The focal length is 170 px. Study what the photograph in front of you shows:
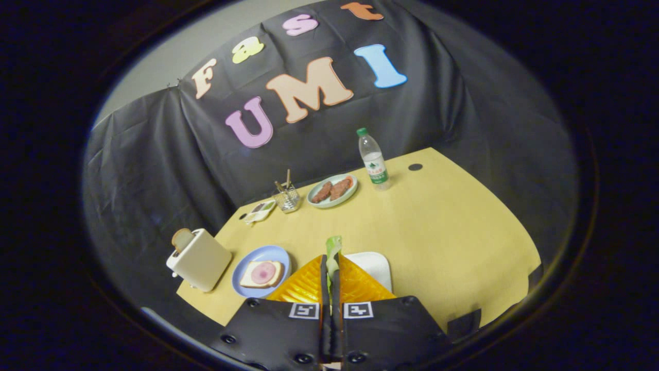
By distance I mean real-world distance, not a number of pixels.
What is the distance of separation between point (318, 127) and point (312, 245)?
66.9 centimetres

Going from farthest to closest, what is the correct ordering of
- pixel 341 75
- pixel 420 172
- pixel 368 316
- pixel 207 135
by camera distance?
pixel 207 135, pixel 341 75, pixel 420 172, pixel 368 316

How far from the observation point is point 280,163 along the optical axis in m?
0.963

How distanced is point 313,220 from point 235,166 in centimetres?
80.8

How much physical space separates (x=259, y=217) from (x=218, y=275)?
1.216 feet

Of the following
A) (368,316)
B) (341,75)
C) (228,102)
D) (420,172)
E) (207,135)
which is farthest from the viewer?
(207,135)

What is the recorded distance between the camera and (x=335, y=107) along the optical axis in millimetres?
749

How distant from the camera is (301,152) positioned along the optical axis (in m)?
0.910

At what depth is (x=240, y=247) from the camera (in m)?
0.574

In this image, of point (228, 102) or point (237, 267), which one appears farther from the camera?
point (228, 102)

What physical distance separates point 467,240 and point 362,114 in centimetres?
76.1

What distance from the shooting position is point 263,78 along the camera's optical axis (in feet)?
2.184

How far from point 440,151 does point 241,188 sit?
1.308 meters

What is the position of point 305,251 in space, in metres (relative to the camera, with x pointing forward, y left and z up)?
(0.449, 0.083, -0.192)

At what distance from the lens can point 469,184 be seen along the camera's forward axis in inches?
15.60

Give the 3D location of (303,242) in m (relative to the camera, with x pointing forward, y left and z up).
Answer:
(0.487, 0.095, -0.175)

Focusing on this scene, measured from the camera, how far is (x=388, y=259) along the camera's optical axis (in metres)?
0.325

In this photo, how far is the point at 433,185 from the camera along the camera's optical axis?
1.558 feet

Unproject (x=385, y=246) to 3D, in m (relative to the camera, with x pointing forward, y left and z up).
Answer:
(0.362, -0.119, -0.143)

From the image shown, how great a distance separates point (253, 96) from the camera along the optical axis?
2.401 feet

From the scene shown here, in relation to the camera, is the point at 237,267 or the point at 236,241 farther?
the point at 236,241

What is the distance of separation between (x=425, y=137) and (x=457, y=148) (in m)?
0.226

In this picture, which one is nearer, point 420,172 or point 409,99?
point 420,172
